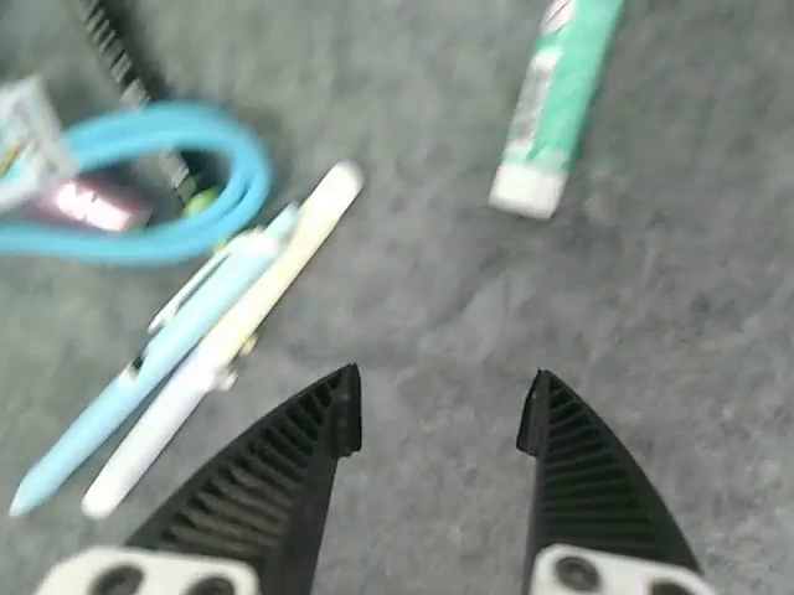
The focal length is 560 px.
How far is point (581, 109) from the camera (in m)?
0.169
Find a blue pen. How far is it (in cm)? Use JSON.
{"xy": [214, 290], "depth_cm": 17.5}
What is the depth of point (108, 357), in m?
0.190
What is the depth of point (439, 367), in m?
0.195
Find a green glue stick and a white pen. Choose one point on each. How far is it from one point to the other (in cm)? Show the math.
Green glue stick: at (577, 27), depth ≈ 16.7 cm
White pen: at (205, 372), depth ≈ 18.6 cm
Gap in the image plane ≈ 15.8 cm
Depth gap = 18.6 − 16.7 = 1.9 cm
Distance = √(gap in the image plane² + depth gap²) = √(15.8² + 1.9²) = 15.9 cm
